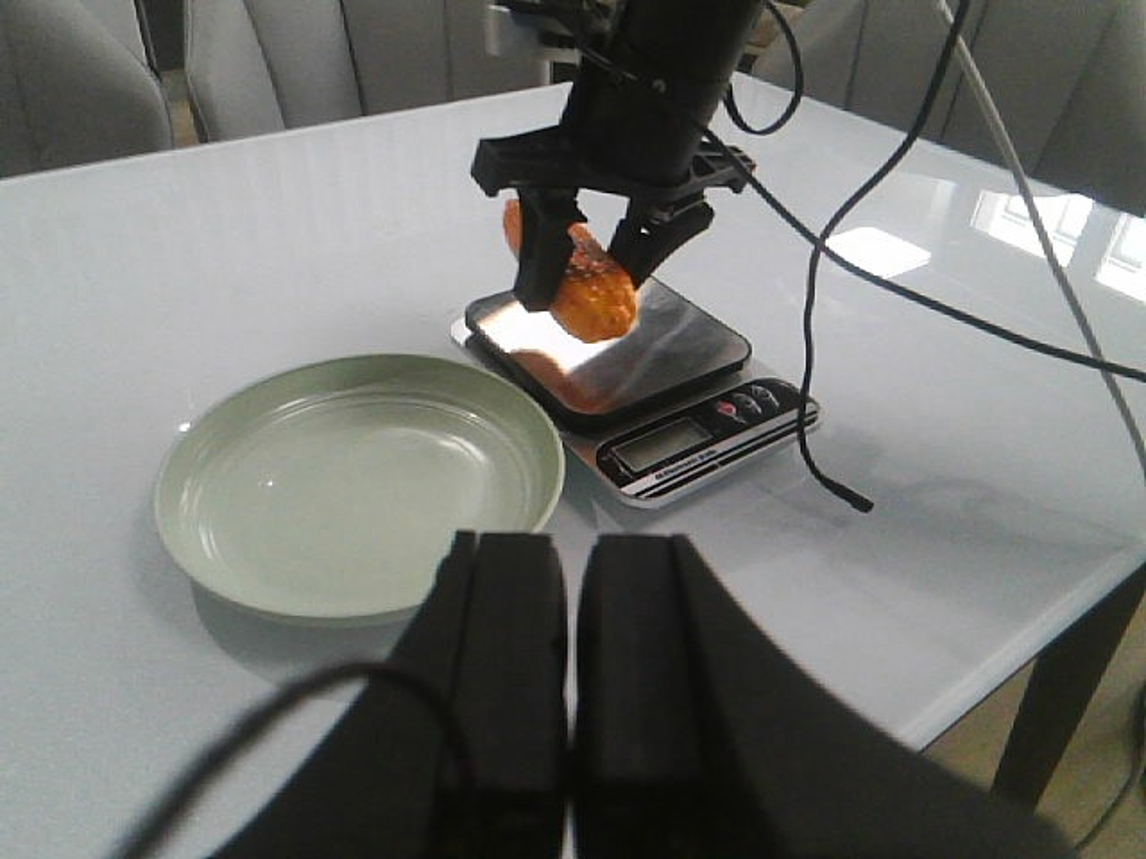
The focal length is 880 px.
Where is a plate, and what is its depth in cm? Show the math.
Position in the image: (316, 496)
Edges: (162, 537), (558, 438)
Apparent span = sqrt((558 - 162)^2 + (537 - 438)^2) = 408 px
True span: about 19.2 cm
Distance = focal length * true span / apparent span = 880 * 19.2 / 408 = 41.4 cm
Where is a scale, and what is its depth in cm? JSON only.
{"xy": [667, 407], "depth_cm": 49.7}
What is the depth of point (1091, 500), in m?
0.49
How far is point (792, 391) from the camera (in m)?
0.52
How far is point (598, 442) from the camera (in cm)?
46.9
